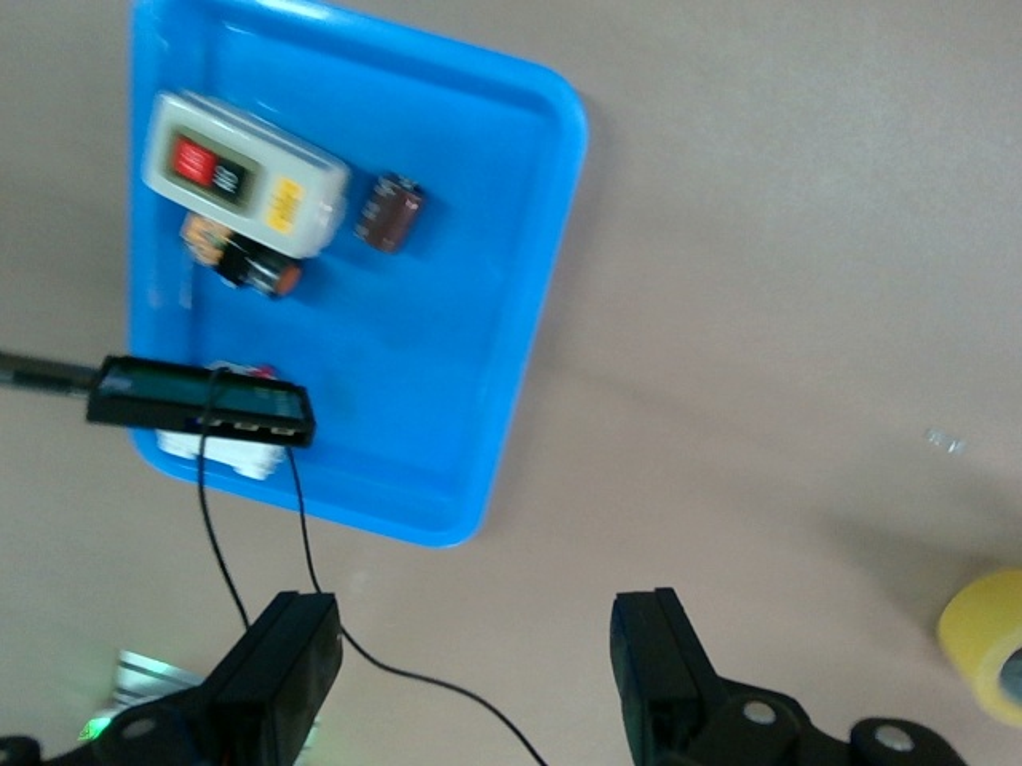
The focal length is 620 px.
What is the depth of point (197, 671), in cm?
58.4
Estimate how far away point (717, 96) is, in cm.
35.2
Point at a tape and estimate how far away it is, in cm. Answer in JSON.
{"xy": [990, 642], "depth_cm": 43.6}
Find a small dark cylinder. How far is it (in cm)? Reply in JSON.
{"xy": [388, 213], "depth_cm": 37.1}
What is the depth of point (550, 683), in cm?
54.7
